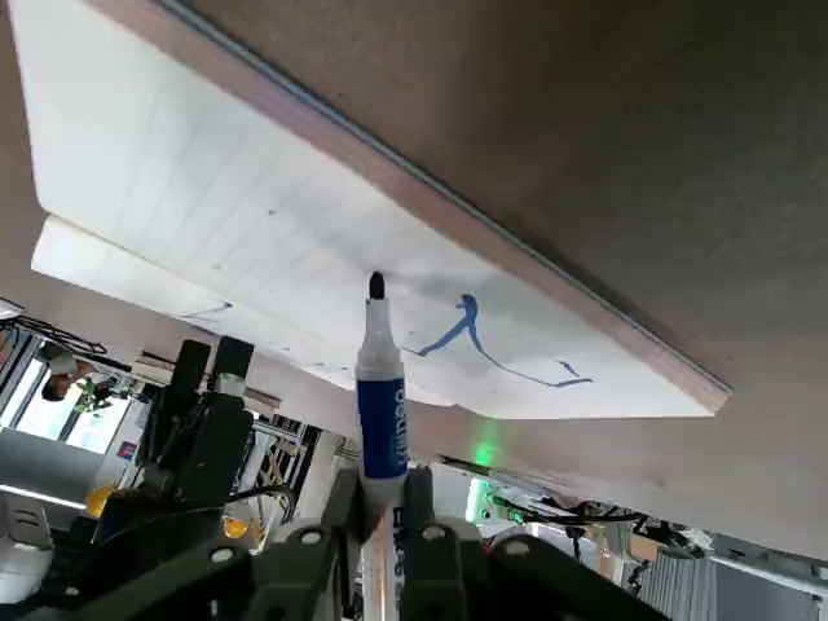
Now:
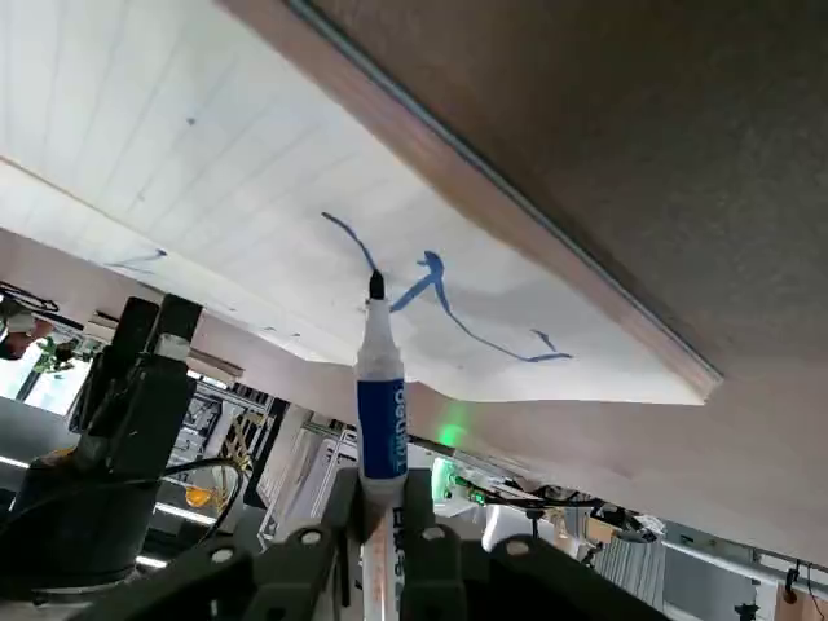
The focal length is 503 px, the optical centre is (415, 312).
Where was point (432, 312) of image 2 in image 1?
[465, 346]
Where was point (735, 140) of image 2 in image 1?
[695, 219]
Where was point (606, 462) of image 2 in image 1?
[638, 474]
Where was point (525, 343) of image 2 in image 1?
[551, 371]
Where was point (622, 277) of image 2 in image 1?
[628, 313]
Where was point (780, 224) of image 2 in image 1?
[743, 273]
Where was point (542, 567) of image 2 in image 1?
on the gripper
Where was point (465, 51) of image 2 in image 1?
[489, 166]
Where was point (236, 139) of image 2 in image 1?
[309, 225]
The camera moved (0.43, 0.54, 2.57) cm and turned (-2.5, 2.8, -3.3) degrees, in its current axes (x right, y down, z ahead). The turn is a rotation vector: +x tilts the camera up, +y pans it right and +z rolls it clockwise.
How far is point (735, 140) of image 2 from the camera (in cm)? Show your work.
In image 1: (695, 219)
Lens distortion: small
Corrected for the turn = (695, 219) rotated by (2.5, -2.8, 3.3) degrees = (671, 214)
Parallax in y = 214 - 140 = 74 px
Pixels from centre = 214 - 312 = -98 px
Depth = (focal length * move down - pixels from centre * move ahead) / parallax = (503 * 0.54 - (-98) * 2.57) / 74 = (271.62 - (-251.86)) / 74 = 523.48 / 74 = 7.1 cm
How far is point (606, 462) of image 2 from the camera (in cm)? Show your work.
In image 1: (638, 474)
Lens distortion: small
Corrected for the turn = (638, 474) rotated by (2.5, -2.8, 3.3) degrees = (598, 459)
Parallax in x = 598 - 606 = -8 px, too small to triangulate
Depth by eye ≈ 38.1 cm
